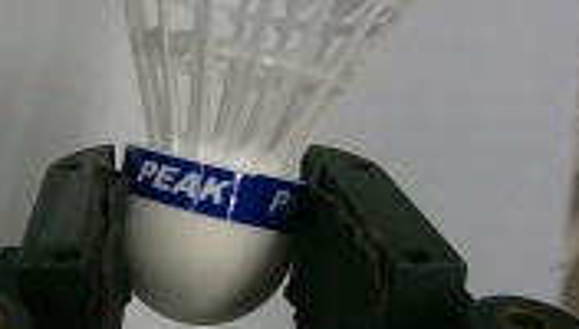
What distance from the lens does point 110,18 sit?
238mm

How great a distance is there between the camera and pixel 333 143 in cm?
25.3

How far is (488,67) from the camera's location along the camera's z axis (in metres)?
0.28

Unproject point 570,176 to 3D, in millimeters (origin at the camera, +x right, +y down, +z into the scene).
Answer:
(96, 4, 277)

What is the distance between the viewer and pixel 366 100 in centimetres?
25.9

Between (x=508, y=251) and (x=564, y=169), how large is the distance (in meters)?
0.04

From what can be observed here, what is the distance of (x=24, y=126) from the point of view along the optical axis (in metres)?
0.22

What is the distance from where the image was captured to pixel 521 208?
269 millimetres

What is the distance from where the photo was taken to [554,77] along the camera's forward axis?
0.28m

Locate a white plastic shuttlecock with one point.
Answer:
[218,235]

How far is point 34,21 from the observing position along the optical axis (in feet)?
0.76

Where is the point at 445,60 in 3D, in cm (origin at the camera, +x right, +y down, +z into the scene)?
(5.3, -3.7, 27.1)
